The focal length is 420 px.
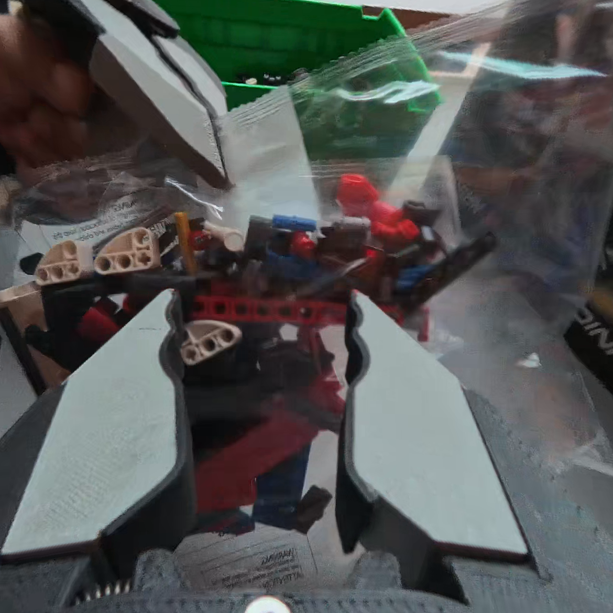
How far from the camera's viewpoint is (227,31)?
0.514 metres

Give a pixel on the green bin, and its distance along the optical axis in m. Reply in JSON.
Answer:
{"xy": [280, 39], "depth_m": 0.531}

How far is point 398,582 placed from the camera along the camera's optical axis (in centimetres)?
5.7

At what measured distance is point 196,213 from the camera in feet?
0.493

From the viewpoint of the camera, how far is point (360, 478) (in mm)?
72

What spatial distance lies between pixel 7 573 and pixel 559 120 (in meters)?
0.187

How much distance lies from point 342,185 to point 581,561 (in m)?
0.118

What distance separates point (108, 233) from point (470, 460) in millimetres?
134

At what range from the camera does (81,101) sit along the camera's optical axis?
173mm

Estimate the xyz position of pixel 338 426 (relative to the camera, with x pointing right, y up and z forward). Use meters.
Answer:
(0.010, -0.045, 0.155)

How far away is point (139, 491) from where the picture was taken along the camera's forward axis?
0.212 feet

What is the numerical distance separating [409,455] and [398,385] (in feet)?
0.065

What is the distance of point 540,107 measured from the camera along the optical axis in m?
0.151

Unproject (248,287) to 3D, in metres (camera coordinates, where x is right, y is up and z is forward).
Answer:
(-0.021, 0.006, 0.144)

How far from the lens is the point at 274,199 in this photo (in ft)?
0.486
